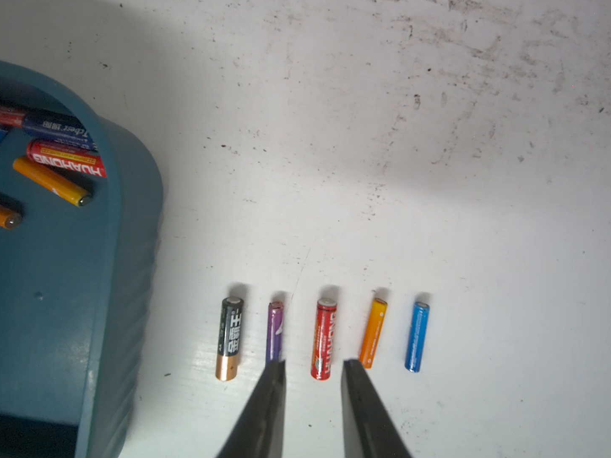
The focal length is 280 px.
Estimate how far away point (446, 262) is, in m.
0.193
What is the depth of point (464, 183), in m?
0.190
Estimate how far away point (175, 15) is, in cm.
17.4
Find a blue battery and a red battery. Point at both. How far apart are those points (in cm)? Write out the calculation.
Blue battery: at (420, 307), depth ≈ 18.9 cm
Red battery: at (327, 305), depth ≈ 18.1 cm
Offset across the image ≈ 6.2 cm
Depth offset = 18.9 - 18.1 = 0.8 cm
Total distance = √(offset across the image² + depth offset²) = √(6.2² + 0.8²) = 6.3 cm
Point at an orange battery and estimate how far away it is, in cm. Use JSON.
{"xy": [37, 172], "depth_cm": 16.9}
